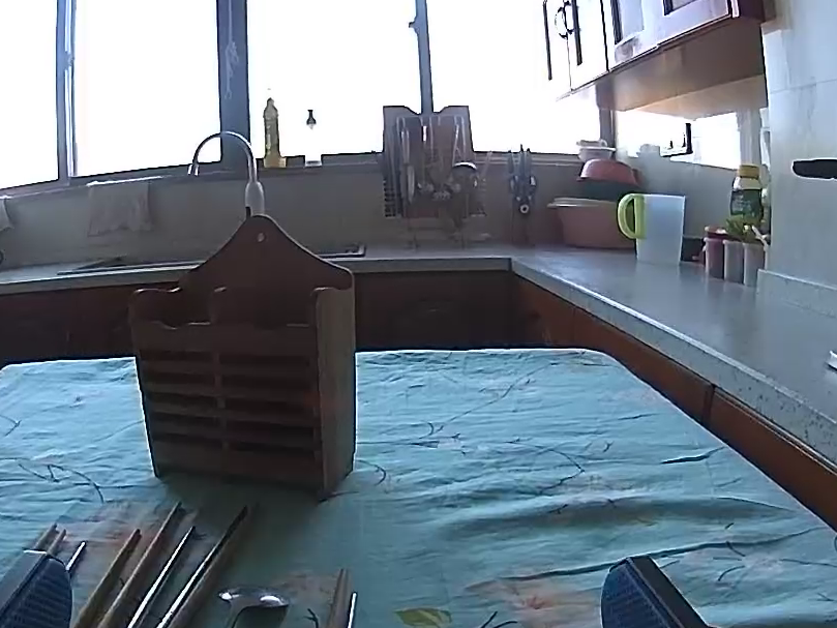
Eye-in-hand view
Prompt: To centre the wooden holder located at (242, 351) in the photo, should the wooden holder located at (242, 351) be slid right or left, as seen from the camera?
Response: Right

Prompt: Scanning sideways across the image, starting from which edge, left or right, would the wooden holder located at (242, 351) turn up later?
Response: Right

